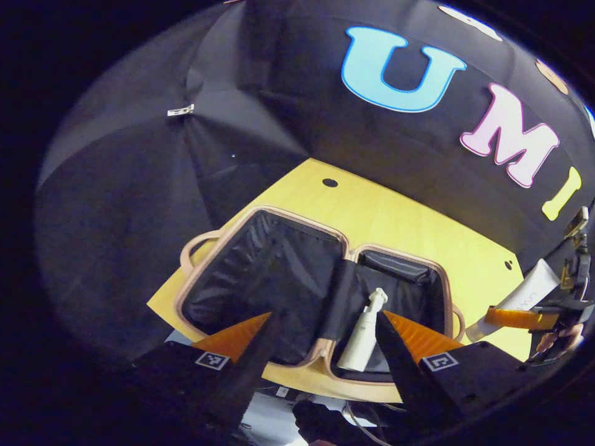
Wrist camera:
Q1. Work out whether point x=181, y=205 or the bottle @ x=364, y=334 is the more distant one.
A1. point x=181, y=205

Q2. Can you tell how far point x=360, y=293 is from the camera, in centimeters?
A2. 34.6

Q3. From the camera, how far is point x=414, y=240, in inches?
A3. 20.6

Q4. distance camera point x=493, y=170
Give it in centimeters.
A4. 37.1

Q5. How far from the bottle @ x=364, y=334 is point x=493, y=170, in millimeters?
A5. 652

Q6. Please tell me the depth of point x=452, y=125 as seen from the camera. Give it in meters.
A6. 0.359

